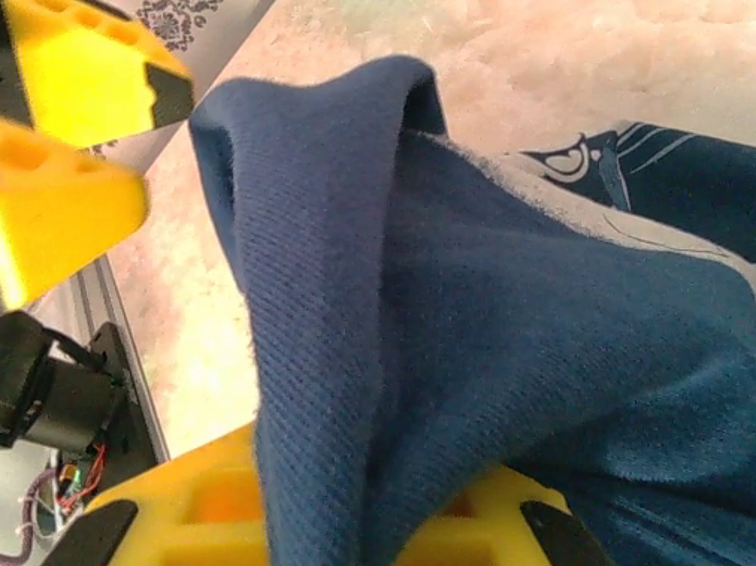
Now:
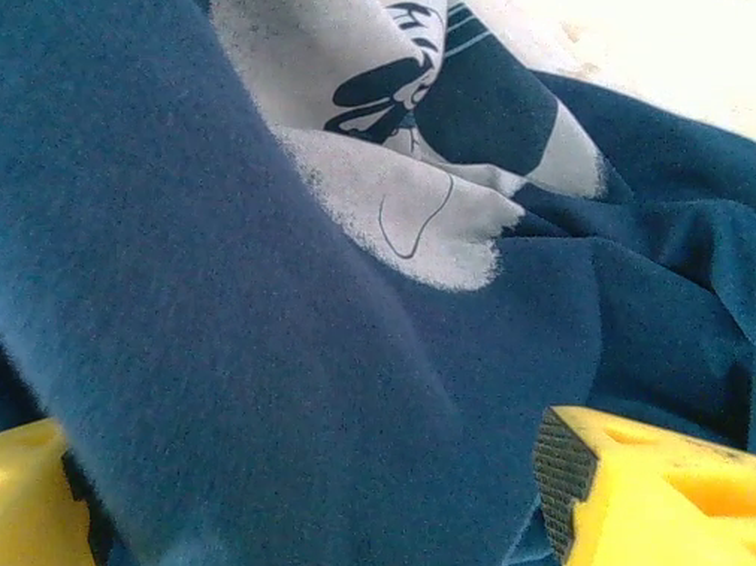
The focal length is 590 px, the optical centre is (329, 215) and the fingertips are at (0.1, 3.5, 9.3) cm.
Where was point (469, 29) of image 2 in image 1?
[655, 142]
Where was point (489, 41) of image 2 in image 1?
[692, 143]
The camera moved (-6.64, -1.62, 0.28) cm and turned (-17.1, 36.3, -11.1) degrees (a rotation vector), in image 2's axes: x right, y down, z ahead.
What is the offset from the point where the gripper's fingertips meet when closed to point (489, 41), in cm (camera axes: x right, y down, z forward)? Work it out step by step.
Match in image 1: (692, 143)
Lens distortion: small
Corrected for the turn = (692, 143) rotated by (17.1, -36.3, 11.1) degrees = (312, 7)
Parallax in x = 312 - 489 = -177 px
Pixels from centre = 312 - 329 = -17 px
Depth = (focal length · move right - pixels from centre · move ahead) / parallax = (590 · (-6.64) - (-17) · 0.28) / (-177) = (-3917.6 - (-4.76)) / (-177) = -3912.84 / (-177) = 22.1 cm
Right of the camera = (x - centre x) · depth / focal length = (489 - 329) · 22.1 / 590 = 6.0 cm
Down from the camera = (y - centre y) · depth / focal length = (41 - 215) · 22.1 / 590 = -6.5 cm
From the fingertips = (right, down, depth) - fingertips = (6.0, -6.5, 22.1) - (0.1, 3.5, 9.3) = (5.9, -10.0, 12.8) cm
Is that point where the fingertips would close? no
